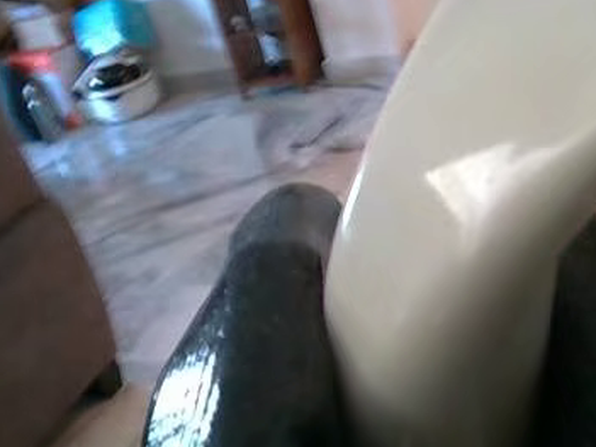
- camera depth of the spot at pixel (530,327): 2 inches.
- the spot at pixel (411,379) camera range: 2 inches.
